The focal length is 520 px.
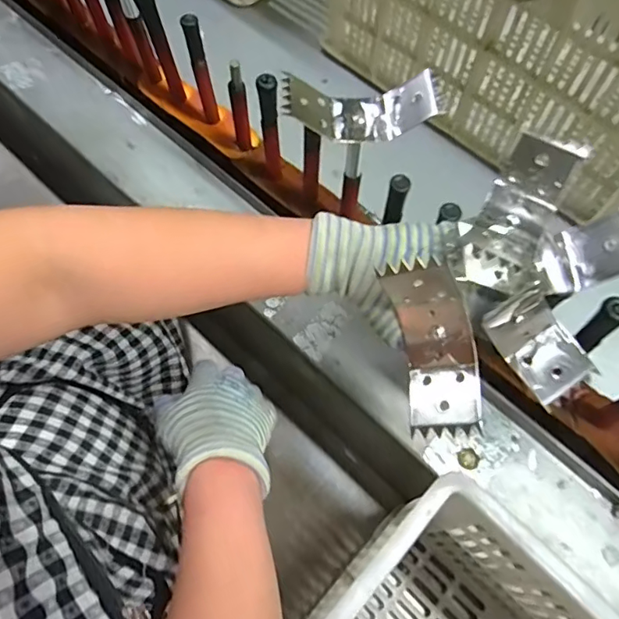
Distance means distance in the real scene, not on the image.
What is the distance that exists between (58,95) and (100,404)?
15.60 inches

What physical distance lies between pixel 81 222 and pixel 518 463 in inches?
16.04

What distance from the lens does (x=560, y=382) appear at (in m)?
0.36

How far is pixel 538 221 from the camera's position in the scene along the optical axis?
0.36 m

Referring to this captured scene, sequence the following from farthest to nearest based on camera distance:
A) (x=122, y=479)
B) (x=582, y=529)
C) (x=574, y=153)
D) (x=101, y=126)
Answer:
(x=101, y=126) > (x=122, y=479) > (x=582, y=529) > (x=574, y=153)

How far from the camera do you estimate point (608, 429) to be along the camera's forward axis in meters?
0.46

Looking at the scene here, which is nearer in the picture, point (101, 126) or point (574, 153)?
point (574, 153)

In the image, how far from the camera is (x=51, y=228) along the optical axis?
12.35 inches

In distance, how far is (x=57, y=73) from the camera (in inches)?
26.11

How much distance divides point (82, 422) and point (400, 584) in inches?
14.52

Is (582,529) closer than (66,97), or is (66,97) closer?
(582,529)

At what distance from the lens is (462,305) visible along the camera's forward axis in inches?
13.11

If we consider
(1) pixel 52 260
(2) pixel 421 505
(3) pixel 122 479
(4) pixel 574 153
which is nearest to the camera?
(1) pixel 52 260

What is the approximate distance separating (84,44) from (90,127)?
12.5 cm

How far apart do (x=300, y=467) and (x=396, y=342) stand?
326mm

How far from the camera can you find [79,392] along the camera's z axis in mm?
518

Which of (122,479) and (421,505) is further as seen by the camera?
(122,479)

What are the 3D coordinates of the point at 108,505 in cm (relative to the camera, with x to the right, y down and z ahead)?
(-16.1, 15.6, 44.0)

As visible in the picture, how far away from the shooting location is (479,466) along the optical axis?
47.1cm

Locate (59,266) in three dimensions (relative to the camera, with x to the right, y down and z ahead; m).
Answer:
(-0.145, -0.026, 0.310)

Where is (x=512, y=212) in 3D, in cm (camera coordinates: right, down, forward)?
(14.4, -6.9, 36.2)

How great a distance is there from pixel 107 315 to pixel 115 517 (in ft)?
0.61

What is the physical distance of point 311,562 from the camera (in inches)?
23.42
